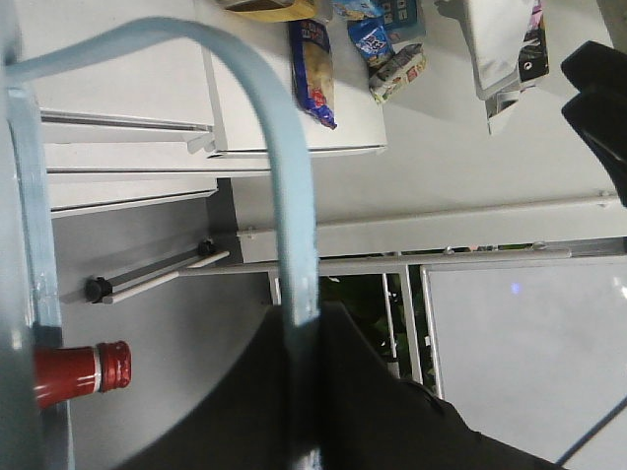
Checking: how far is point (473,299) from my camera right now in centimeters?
114 cm
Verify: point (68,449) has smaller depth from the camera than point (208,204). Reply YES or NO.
YES
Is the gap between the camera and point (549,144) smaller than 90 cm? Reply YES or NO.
NO
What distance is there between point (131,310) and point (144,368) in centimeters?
17 cm
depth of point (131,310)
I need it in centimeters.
136 cm
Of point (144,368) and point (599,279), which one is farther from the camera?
Point (144,368)
